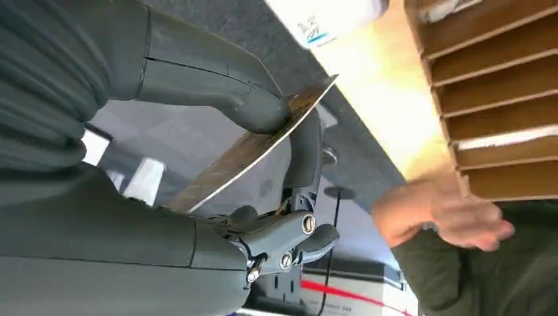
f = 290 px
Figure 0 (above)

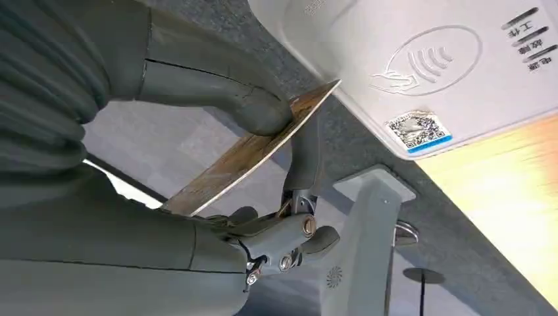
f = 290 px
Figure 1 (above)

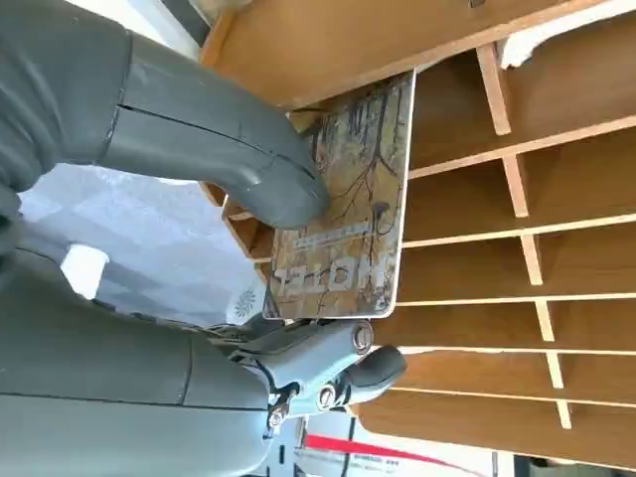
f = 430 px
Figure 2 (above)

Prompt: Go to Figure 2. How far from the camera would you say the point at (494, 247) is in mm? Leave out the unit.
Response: 154

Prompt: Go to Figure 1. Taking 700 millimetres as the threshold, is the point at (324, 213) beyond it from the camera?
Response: yes

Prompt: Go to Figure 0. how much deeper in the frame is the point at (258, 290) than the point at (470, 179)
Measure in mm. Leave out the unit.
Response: 818

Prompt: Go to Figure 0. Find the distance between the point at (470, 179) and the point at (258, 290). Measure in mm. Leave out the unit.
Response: 978

